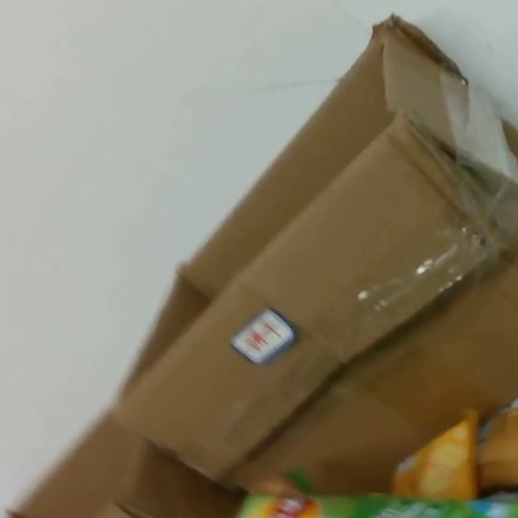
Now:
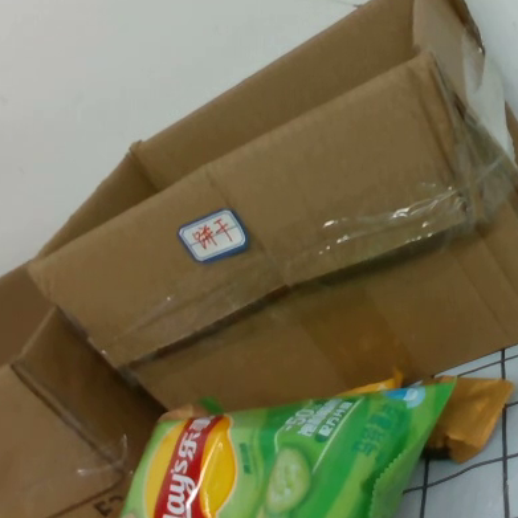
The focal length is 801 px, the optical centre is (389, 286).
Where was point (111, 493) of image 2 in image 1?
out of view
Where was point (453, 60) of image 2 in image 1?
[432, 106]
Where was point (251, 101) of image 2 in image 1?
[268, 194]
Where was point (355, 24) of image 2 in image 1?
[340, 95]
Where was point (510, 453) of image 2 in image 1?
out of view
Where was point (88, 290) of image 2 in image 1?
[168, 418]
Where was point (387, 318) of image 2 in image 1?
[447, 363]
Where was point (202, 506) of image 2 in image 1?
out of view
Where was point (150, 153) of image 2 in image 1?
[195, 269]
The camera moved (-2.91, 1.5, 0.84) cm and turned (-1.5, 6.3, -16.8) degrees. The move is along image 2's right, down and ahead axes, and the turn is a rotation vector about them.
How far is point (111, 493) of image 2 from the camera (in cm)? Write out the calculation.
Match in image 1: out of view, so can't triangulate
Depth ~ 51.6 cm
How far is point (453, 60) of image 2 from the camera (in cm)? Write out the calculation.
Match in image 1: (432, 106)
Lens distortion: small
With the camera's turn undone = (432, 106) rotated by (1.5, -6.3, 16.8) degrees = (399, 92)
Shift in x = 399 - 453 = -54 px
Pixels from centre = 399 - 389 = 10 px
Depth = (focal length * move right - pixels from centre * move ahead) / shift = (801 * (-2.91) - 10 * 0.84) / (-54) = (-2330.91 - 8.4) / (-54) = -2339.31 / (-54) = 43.3 cm
